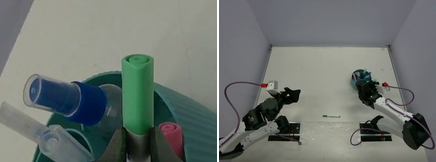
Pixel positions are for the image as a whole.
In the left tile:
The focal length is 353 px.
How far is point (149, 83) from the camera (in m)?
0.137
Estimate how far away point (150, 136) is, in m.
0.142
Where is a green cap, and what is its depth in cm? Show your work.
Location: (137, 77)
Opposite edges: (137, 54), (137, 134)
Apparent span = 134 - 54 = 80 px
Real span: about 3.3 cm
Depth = focal length * real span / apparent span = 353 * 3.3 / 80 = 14.6 cm
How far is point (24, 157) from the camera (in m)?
0.454
